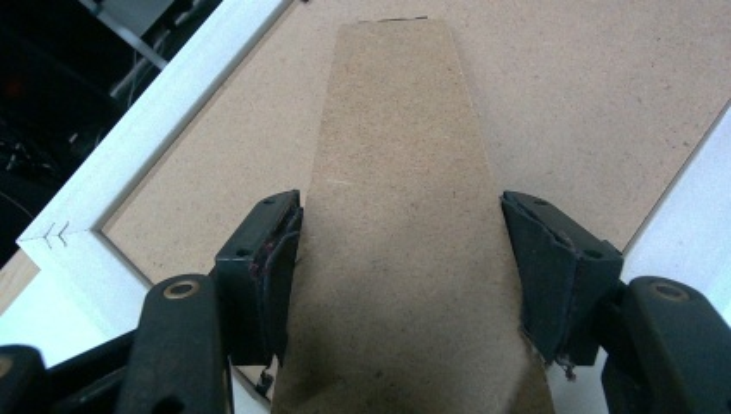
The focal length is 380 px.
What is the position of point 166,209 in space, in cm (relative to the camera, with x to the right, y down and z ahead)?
(-10.2, 0.1, 19.2)

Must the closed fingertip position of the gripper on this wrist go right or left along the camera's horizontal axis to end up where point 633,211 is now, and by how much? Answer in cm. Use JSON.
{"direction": "right", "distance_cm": 8.8}

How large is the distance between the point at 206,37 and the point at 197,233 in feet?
0.42

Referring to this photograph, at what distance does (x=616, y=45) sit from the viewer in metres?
0.16

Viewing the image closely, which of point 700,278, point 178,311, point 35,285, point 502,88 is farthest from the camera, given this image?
point 35,285

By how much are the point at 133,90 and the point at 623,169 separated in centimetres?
193.3

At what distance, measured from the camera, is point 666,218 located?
13.1 centimetres

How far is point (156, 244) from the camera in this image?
0.18 metres

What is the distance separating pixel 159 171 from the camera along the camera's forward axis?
203 millimetres

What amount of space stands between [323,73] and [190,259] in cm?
11.5

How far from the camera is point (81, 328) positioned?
0.25 metres

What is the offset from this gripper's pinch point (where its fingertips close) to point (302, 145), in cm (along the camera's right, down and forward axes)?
(-4.1, -3.8, 7.1)

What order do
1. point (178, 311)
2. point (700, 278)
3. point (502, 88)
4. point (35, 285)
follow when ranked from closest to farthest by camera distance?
1. point (178, 311)
2. point (700, 278)
3. point (502, 88)
4. point (35, 285)

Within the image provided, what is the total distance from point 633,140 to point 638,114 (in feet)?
0.04

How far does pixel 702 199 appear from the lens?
129 mm

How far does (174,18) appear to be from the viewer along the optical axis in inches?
71.00

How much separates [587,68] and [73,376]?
20.0 centimetres

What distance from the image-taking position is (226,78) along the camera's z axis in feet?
0.71

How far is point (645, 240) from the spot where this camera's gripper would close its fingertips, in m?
0.09

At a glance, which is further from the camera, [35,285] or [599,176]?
[35,285]

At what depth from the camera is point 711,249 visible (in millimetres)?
123

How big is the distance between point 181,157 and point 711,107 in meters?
0.24

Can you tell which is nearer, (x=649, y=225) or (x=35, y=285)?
(x=649, y=225)

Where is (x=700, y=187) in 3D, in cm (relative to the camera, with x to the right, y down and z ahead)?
(11.8, -0.7, 13.0)

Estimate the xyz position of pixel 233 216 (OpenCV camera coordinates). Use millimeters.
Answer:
(-63, 4, 179)

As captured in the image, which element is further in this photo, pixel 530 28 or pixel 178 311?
pixel 530 28

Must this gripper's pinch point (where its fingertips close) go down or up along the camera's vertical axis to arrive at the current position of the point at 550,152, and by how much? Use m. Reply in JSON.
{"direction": "up", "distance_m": 0.030}
